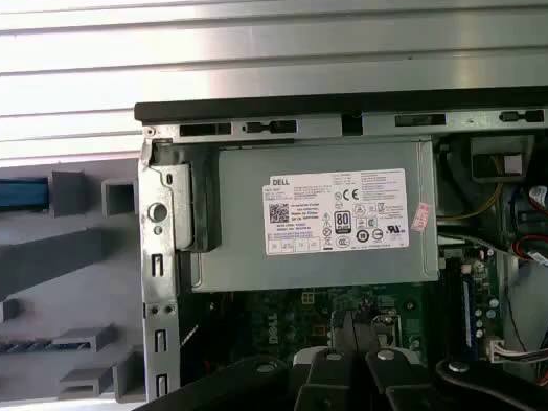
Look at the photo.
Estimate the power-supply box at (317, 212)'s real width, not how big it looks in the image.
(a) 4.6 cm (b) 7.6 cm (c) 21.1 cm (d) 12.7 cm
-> b
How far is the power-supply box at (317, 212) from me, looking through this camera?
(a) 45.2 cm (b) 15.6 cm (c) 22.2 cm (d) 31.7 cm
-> c
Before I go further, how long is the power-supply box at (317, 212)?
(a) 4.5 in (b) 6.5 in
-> a
